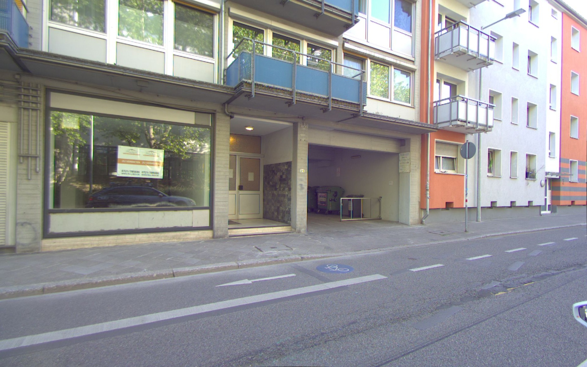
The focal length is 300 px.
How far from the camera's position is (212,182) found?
8.15 meters

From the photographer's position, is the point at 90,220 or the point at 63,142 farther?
the point at 63,142

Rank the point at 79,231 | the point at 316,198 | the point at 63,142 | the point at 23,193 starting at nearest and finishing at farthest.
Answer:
the point at 23,193, the point at 79,231, the point at 63,142, the point at 316,198

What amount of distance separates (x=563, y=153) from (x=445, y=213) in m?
12.4

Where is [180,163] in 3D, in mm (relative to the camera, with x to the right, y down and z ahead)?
(-4673, -878, 12210)

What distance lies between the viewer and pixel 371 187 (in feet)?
46.2

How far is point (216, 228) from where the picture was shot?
26.9ft

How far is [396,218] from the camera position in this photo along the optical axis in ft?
41.4

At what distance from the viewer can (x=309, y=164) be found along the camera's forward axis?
18653 millimetres

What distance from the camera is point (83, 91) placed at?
6773mm

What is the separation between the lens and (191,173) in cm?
997

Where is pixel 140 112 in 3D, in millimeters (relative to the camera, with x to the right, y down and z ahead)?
(-3786, -1706, 7319)

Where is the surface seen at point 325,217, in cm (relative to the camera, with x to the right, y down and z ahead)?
(128, 130, 1293)

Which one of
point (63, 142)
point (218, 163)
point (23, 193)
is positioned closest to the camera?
point (23, 193)

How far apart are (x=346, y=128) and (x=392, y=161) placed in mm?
3444

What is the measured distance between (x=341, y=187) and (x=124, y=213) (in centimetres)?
1051

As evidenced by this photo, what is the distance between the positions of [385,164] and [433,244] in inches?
212

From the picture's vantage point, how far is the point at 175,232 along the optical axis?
7.72 m

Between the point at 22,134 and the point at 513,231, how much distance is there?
14730 mm

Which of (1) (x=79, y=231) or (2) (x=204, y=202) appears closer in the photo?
(1) (x=79, y=231)

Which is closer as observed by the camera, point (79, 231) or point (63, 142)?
point (79, 231)

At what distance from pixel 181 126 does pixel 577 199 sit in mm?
25555

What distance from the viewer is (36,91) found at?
20.5ft
